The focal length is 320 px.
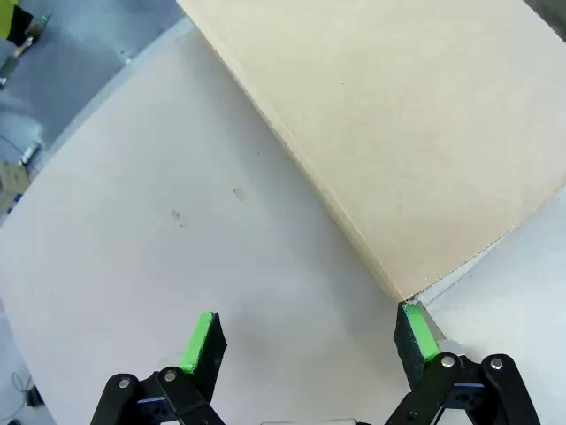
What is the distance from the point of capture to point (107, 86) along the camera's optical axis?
1.404m

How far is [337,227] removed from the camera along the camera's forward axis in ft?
0.785

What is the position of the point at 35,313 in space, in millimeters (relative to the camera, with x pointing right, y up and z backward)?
(-295, -115, -290)

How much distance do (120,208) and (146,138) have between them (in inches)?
2.80

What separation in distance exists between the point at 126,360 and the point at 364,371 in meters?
0.215

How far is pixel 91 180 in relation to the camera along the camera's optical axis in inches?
11.50

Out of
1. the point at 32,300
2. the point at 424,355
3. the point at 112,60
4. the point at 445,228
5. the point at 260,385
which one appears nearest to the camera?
the point at 424,355

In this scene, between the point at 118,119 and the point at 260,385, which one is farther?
the point at 118,119

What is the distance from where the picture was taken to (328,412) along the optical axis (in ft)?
0.721

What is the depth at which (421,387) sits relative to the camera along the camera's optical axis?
0.078 metres

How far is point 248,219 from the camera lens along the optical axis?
25.2cm

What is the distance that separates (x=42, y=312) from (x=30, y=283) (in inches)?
1.57

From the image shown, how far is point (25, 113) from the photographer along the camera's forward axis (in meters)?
1.497

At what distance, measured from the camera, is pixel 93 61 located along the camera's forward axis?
1427 millimetres

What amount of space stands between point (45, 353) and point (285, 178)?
0.344 metres

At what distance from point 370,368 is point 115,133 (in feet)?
1.055

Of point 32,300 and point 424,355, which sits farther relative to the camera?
point 32,300

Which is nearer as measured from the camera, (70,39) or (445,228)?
(445,228)

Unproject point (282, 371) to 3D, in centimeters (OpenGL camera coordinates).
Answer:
(0.0, -12.0, -23.1)

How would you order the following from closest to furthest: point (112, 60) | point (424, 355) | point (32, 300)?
1. point (424, 355)
2. point (32, 300)
3. point (112, 60)

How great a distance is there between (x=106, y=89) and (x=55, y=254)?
4.826ft

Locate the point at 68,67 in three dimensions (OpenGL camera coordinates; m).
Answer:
(-1.276, 0.889, -1.462)

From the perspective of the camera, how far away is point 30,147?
1.442m
